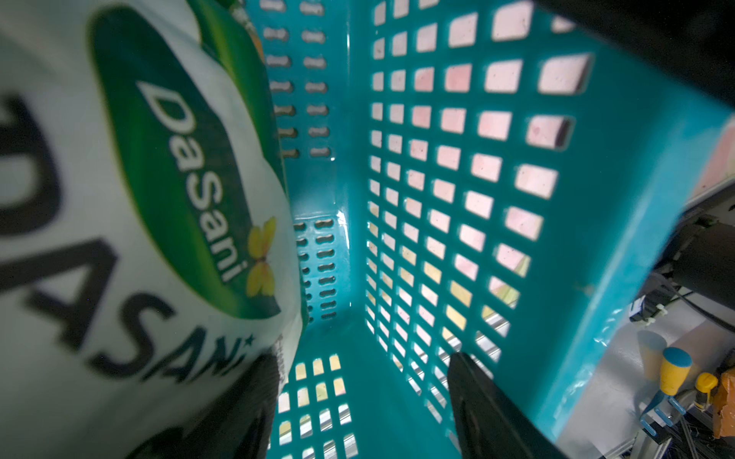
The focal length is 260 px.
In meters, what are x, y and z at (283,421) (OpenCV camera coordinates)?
(-0.057, 0.134, 0.186)

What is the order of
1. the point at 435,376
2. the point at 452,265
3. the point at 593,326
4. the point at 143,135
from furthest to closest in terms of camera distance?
the point at 435,376 → the point at 452,265 → the point at 593,326 → the point at 143,135

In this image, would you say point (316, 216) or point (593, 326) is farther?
point (316, 216)

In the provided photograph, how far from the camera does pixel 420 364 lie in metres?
0.17

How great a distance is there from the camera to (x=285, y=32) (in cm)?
14.8

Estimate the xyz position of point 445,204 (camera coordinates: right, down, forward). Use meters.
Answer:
(0.038, -0.008, 0.120)

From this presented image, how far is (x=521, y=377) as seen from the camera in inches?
3.69

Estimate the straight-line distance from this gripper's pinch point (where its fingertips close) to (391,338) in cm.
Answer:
10.9

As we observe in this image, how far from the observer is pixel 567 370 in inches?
3.20

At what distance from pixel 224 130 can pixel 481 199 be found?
91 millimetres

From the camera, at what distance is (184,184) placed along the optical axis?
60mm

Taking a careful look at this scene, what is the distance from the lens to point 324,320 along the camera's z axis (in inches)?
9.31

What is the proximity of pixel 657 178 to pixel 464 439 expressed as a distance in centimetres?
8.8

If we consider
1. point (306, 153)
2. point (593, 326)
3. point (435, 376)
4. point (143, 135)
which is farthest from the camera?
point (306, 153)

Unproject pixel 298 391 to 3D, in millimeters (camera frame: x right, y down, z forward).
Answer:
(-50, 123, 200)

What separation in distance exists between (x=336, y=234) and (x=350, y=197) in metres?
0.03

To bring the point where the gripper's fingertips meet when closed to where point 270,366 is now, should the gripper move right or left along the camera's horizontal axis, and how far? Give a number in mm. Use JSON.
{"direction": "left", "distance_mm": 33}

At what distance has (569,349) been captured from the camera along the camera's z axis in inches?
3.10

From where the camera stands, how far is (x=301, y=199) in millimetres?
190

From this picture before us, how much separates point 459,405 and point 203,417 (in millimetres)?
80

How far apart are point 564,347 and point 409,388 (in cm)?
13.1

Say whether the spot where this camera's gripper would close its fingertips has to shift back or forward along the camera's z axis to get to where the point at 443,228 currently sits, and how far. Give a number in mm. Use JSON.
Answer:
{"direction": "forward", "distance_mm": 29}

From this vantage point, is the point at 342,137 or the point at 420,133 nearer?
the point at 420,133

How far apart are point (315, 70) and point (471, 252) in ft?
0.45

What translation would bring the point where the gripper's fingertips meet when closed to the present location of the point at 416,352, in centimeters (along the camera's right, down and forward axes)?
(3.4, 2.7, 7.0)

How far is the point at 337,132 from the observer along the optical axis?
0.596 feet
